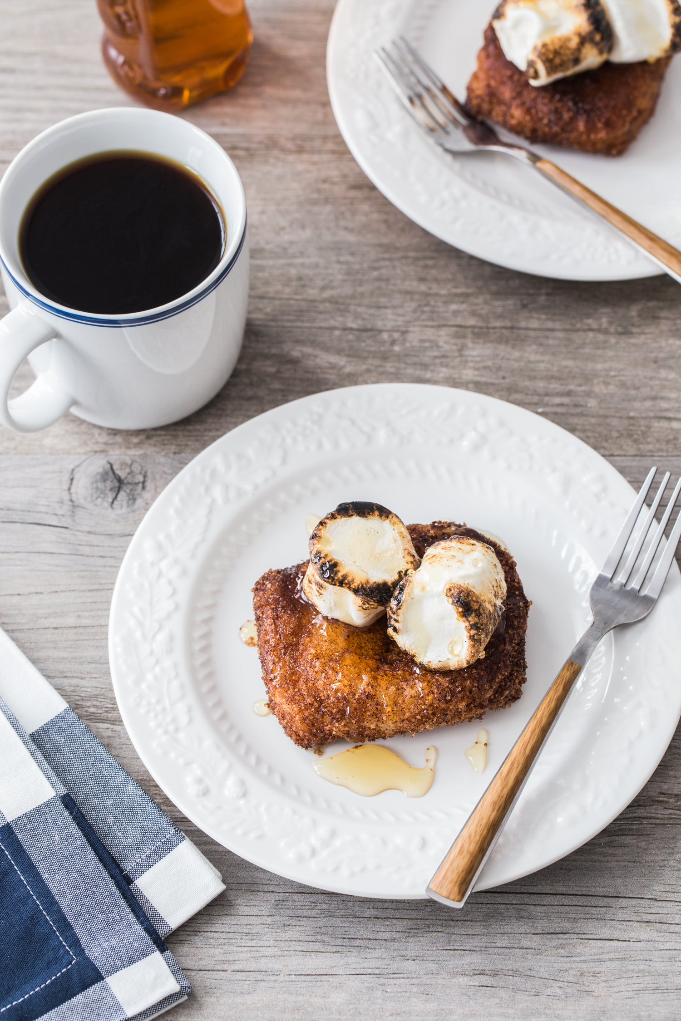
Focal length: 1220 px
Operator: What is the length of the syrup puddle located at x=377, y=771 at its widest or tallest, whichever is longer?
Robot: 2 in
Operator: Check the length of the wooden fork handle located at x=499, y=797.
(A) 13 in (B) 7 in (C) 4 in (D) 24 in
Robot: (C)
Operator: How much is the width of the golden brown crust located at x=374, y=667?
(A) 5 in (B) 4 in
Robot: (B)
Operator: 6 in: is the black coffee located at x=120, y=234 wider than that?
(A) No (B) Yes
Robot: (A)
